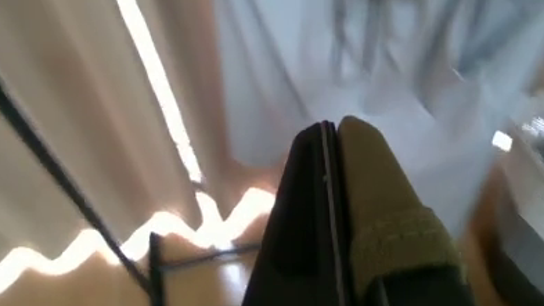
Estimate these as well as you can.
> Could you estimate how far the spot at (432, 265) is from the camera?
81 mm
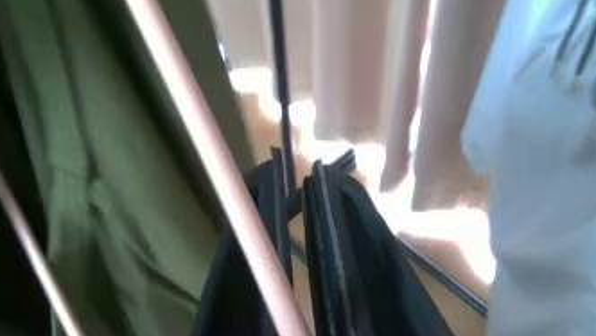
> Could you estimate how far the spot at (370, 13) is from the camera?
943 mm
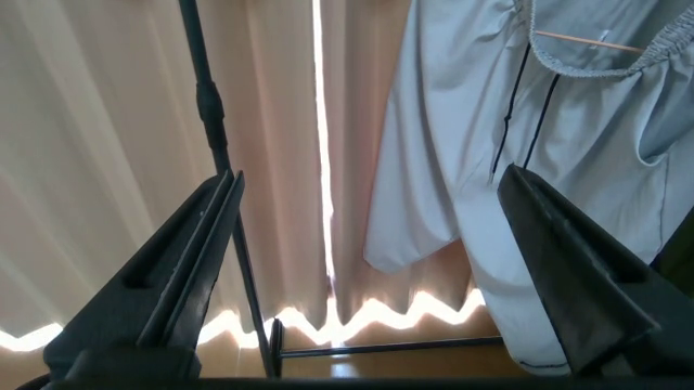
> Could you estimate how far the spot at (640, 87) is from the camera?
398 mm
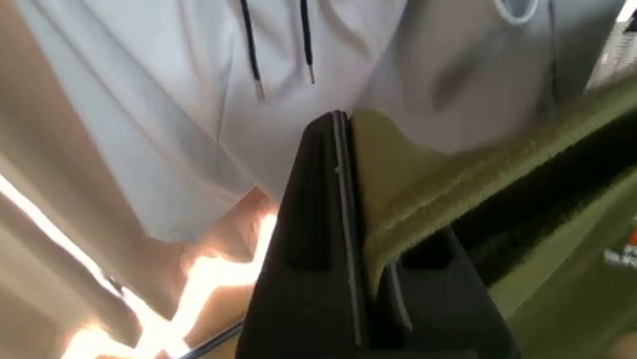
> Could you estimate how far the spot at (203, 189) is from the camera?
598 mm
